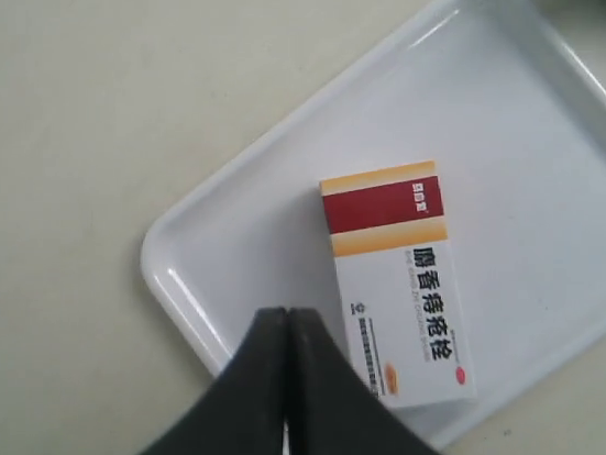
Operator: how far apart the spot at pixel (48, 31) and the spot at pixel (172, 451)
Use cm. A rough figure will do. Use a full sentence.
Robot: From the spot at pixel (48, 31) to the spot at pixel (172, 451) it is 32 centimeters.
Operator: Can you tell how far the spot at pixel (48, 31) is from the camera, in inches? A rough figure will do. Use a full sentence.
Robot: The spot at pixel (48, 31) has a depth from the camera of 13 inches.
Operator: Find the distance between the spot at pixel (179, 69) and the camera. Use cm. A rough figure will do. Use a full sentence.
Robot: The depth of the spot at pixel (179, 69) is 31 centimeters.
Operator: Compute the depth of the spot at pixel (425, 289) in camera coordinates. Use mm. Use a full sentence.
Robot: From the viewpoint of this photo, the spot at pixel (425, 289) is 267 millimeters away.
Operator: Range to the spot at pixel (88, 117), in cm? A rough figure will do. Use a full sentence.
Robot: The distance between the lens and the spot at pixel (88, 117) is 32 centimeters.
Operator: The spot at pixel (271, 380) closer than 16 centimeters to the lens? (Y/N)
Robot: Y
